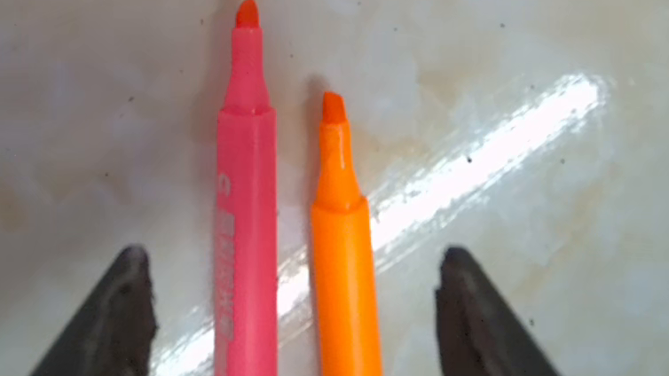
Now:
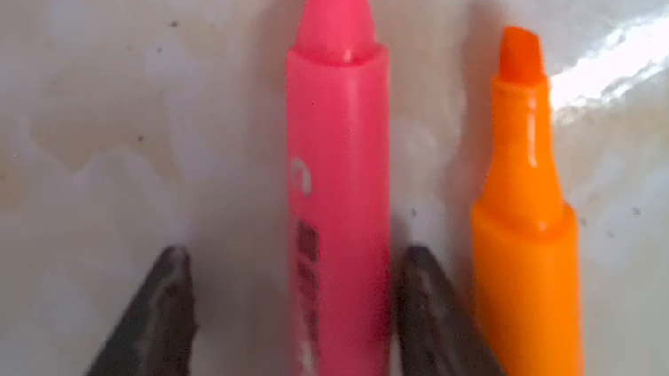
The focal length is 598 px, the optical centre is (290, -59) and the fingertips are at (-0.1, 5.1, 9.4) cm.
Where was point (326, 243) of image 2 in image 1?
[240, 224]
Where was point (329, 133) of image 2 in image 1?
[242, 156]
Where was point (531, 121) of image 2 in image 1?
[340, 144]
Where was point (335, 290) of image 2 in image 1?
[245, 254]
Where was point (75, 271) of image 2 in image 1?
[58, 272]
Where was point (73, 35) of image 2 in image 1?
[64, 109]
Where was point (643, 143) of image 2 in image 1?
[408, 158]
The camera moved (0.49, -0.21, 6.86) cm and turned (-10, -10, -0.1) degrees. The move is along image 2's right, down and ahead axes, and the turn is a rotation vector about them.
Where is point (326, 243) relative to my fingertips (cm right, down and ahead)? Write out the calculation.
Same point in image 1: (240, 224)
Lens distortion: small, but non-square pixels can throw off triangulation
Depth ≈ 8.4 cm
Right of the camera ≈ 0.5 cm
Down from the camera ≈ 4.0 cm
Offset = (right, down, depth) - fingertips = (0.5, 4.0, 8.4) - (-0.1, 5.1, 9.4) = (0.6, -1.1, -1.0) cm
Between the fingers? maybe
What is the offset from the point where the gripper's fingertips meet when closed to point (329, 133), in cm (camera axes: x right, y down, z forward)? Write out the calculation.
Same point in image 1: (242, 156)
Lens distortion: small, but non-square pixels can throw off triangulation
Depth ≈ 8.2 cm
Right of the camera = (x - centre x) * depth / focal length = (329 - 290) * 8.2 / 598 = 0.5 cm
Down from the camera = (y - centre y) * depth / focal length = (133 - (-59)) * 8.2 / 598 = 2.6 cm
Offset = (right, down, depth) - fingertips = (0.5, 2.6, 8.2) - (-0.1, 5.1, 9.4) = (0.6, -2.5, -1.2) cm
Between the fingers? no
